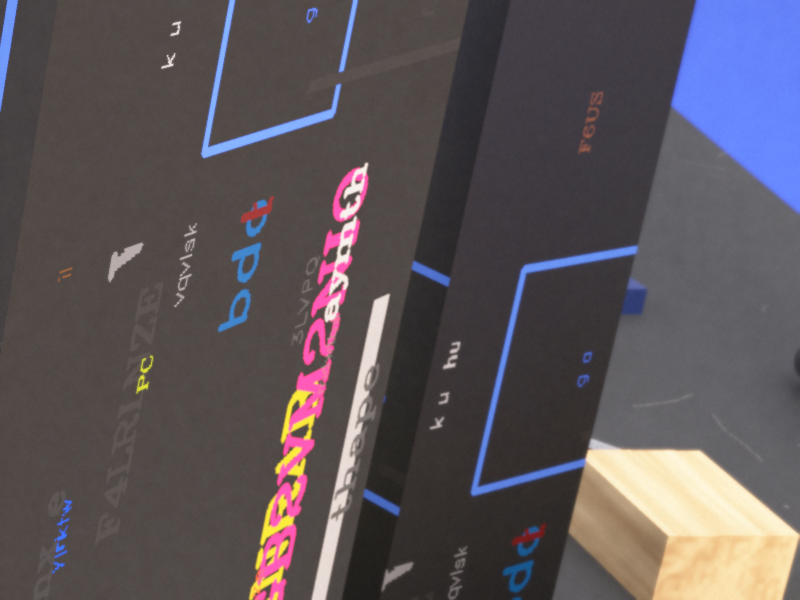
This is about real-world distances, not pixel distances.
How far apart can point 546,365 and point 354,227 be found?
118mm

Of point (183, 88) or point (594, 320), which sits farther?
point (594, 320)

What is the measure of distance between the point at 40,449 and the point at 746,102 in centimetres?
363.3

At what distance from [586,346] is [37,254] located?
0.779ft

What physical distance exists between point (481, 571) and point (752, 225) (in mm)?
471

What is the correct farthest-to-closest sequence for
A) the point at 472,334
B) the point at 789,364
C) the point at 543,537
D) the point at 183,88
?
1. the point at 789,364
2. the point at 543,537
3. the point at 472,334
4. the point at 183,88

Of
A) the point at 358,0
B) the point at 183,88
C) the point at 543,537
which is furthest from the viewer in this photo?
the point at 543,537

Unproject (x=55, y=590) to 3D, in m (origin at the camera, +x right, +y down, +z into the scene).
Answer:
(-0.056, 0.047, 0.442)

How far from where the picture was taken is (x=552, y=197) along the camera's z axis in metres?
0.59

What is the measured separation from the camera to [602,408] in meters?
0.84

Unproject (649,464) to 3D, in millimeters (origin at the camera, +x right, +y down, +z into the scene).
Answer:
(68, 45, 741)

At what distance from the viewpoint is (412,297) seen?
57.7 cm

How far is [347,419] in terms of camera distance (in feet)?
1.73

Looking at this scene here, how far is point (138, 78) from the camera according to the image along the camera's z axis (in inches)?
16.21

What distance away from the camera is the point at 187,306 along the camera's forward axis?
451 millimetres

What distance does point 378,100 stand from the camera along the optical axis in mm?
493

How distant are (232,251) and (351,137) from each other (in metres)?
0.04

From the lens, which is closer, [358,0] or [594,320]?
[358,0]

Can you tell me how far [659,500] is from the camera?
71.8 cm

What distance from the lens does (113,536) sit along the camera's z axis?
1.490 feet

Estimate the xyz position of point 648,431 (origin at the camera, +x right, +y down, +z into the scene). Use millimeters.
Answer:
(76, 40, 828)

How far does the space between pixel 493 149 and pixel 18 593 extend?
17.4cm
